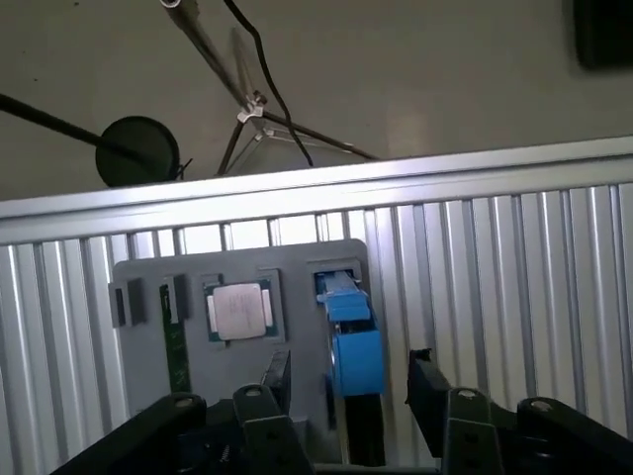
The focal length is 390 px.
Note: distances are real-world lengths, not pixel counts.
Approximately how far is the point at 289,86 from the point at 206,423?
3.725ft

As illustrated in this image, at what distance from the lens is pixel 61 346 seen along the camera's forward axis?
320 mm

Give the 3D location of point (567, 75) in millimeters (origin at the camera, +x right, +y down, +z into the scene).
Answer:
(724, -483, 1116)

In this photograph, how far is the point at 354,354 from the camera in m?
0.16

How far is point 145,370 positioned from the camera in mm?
312

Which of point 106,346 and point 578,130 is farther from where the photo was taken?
point 578,130

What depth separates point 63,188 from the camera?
3.689ft

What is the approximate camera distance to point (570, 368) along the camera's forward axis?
1.047 ft

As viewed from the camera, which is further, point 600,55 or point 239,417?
point 600,55

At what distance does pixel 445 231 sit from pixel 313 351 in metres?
0.15

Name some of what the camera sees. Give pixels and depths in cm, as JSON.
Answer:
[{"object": "square silver chip", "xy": [237, 313], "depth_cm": 30.4}, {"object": "green memory stick", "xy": [176, 351], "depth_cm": 30.5}, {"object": "disk", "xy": [353, 341], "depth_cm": 15.8}]

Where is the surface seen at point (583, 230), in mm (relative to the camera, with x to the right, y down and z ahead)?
(223, -11, 324)

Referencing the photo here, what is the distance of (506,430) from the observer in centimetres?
10.2

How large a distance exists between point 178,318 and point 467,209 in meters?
0.25

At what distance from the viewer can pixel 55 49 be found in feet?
3.72

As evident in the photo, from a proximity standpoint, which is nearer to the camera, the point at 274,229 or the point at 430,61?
the point at 274,229

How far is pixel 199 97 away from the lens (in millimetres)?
1125

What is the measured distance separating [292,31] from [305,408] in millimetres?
1113
